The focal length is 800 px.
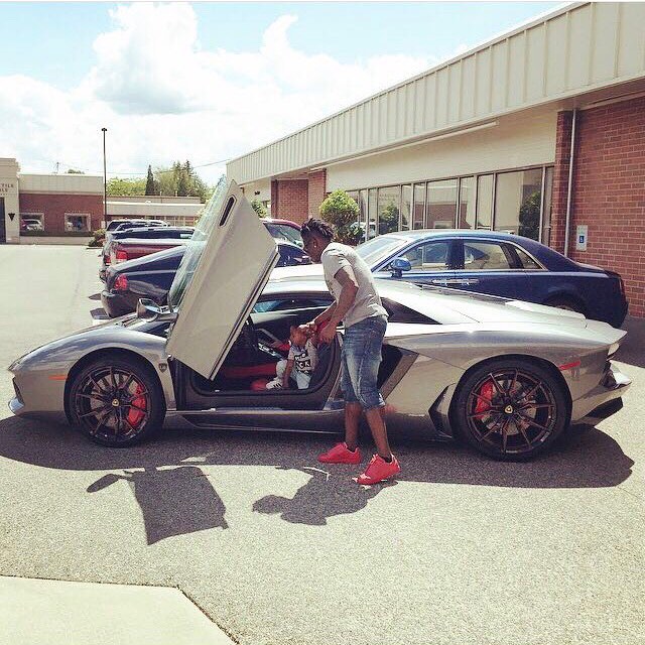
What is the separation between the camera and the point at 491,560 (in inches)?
153

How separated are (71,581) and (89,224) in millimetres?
64025

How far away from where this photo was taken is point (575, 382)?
541 cm

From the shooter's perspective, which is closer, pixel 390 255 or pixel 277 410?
pixel 277 410

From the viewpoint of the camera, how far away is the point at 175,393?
5.65 m

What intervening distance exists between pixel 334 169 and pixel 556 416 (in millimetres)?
24124

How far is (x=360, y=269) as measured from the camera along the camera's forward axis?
5.15 meters

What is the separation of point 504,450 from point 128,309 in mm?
7417

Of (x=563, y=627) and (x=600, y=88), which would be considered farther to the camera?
(x=600, y=88)

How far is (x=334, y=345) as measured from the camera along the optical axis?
5.51m

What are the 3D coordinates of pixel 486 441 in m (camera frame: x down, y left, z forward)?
(0.81, -1.11, 5.45)

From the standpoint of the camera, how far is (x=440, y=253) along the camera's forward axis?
9.66 metres

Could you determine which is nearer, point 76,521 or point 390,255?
point 76,521

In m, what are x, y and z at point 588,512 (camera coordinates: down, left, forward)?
(1.08, -1.51, 4.55)

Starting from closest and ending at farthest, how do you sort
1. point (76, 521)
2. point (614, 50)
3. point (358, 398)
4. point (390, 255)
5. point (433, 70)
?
point (76, 521) < point (358, 398) < point (390, 255) < point (614, 50) < point (433, 70)

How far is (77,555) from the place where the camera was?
389cm

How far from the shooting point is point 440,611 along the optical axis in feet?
11.1

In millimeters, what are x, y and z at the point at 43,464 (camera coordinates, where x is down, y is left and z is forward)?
(943, 1857, 5344)

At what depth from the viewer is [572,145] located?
46.8 feet

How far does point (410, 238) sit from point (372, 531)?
596 centimetres

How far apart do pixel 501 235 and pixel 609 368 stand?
175 inches

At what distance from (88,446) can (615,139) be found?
1076cm

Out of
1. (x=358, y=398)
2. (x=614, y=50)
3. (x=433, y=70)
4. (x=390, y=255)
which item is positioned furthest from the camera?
(x=433, y=70)
